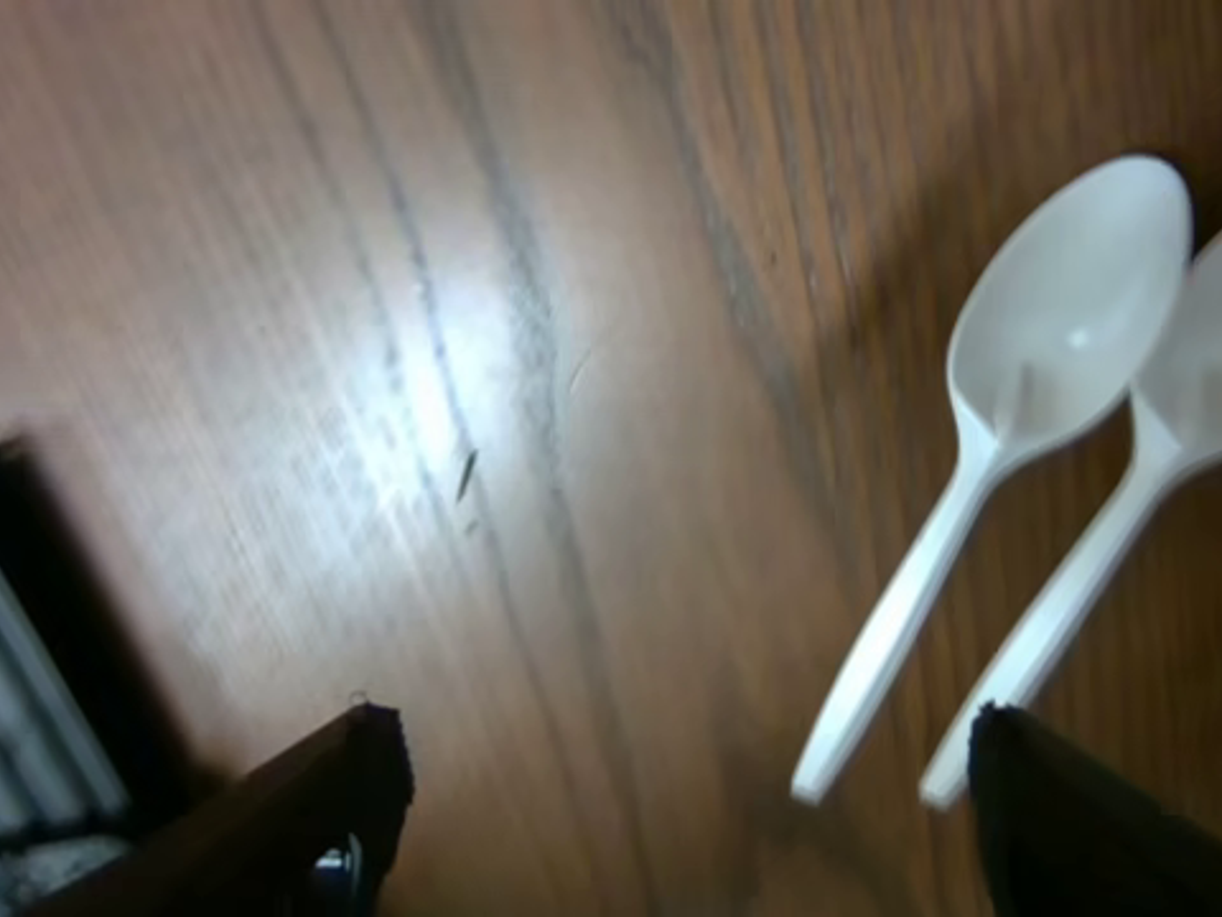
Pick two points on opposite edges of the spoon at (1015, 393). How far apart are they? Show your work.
Actual size ≈ 13.7 cm
Endpoints: (830, 691), (1160, 162)
Size in pixels = √((1160 - 830)² + (691 - 162)²) = 623 px
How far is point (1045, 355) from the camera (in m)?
0.169
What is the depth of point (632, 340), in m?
0.188
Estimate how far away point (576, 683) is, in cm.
22.0
